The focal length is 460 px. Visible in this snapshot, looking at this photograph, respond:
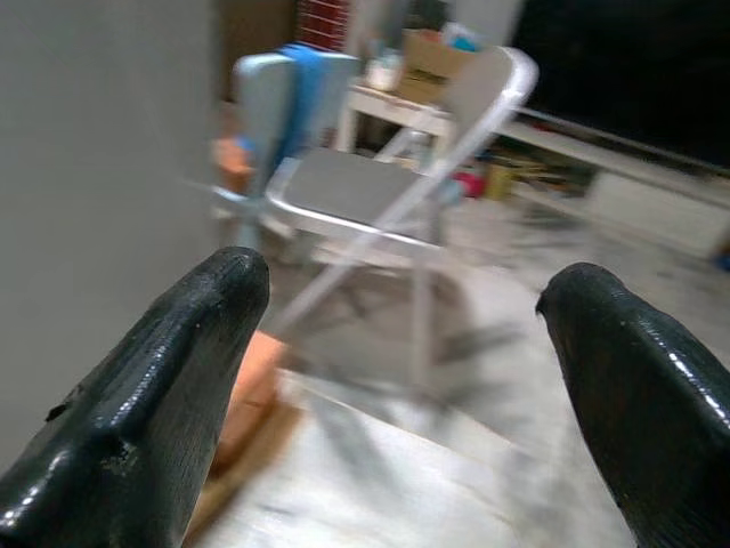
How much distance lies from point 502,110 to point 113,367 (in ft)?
2.686

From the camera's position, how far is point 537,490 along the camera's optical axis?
0.961 meters

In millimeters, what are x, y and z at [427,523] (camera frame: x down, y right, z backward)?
(482, 117, -872)

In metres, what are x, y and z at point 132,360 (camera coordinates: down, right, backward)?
(0.012, -0.031, -0.062)

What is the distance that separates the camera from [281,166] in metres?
1.119

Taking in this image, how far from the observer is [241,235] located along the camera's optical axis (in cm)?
118.5

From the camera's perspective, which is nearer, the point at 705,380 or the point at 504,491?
the point at 705,380

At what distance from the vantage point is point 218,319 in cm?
7.7

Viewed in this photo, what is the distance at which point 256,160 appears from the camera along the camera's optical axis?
109.4 centimetres

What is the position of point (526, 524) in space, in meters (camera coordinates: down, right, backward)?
(0.499, 0.314, -0.900)

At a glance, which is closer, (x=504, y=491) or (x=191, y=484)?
(x=191, y=484)

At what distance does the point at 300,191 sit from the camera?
97.8 centimetres

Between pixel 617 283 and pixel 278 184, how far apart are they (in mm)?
941

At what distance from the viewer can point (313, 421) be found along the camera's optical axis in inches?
39.43

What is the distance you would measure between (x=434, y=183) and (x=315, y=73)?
1.360 ft

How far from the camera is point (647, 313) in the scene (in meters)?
0.075

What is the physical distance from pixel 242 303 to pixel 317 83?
106.9cm

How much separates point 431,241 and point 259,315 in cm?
85.6

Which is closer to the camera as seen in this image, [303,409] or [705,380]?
[705,380]

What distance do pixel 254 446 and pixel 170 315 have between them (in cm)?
89.9

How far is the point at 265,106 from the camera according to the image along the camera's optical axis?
3.290ft
